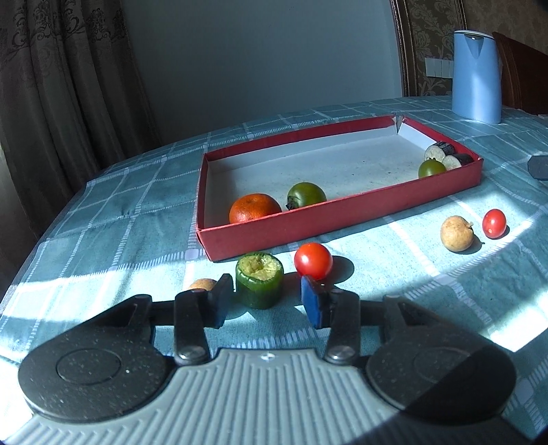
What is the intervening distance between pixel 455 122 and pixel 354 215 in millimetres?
450

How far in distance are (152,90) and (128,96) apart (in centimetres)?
13.9

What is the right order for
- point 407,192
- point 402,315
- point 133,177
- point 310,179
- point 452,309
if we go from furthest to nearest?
point 133,177 → point 310,179 → point 407,192 → point 452,309 → point 402,315

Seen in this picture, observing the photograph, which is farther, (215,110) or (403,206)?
(215,110)

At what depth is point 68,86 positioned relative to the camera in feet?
1.935

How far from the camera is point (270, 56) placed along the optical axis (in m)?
0.999

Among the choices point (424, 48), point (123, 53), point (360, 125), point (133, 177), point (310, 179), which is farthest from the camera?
point (123, 53)

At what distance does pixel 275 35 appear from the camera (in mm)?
940

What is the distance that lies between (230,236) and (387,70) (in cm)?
119.2

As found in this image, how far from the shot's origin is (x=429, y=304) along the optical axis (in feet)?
0.432

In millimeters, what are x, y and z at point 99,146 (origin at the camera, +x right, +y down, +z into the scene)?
(-645, -273, 800)

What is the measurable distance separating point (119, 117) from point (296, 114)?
839mm

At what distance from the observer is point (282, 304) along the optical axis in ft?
0.536

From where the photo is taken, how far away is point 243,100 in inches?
44.50

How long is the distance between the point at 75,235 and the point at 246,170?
0.275 m

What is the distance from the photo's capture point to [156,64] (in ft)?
3.339

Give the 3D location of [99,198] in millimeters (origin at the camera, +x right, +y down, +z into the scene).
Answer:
(-318, -37, 407)

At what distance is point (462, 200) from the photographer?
0.212 m

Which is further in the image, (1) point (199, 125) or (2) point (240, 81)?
(1) point (199, 125)

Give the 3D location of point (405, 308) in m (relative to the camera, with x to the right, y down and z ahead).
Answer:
(0.051, 0.034, 0.081)

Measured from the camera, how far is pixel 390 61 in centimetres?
92.9

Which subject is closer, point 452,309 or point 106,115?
point 452,309

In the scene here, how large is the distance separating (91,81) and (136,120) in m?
0.384
